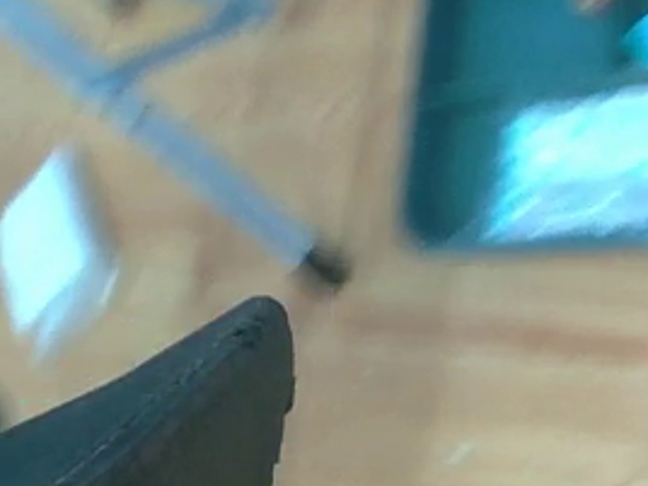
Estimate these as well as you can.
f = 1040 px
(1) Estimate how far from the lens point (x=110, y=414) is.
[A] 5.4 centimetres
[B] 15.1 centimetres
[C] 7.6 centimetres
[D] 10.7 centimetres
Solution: D
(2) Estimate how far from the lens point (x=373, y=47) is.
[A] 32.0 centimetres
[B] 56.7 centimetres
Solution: B
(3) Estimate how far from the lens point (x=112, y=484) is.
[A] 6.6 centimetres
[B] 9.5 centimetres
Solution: B
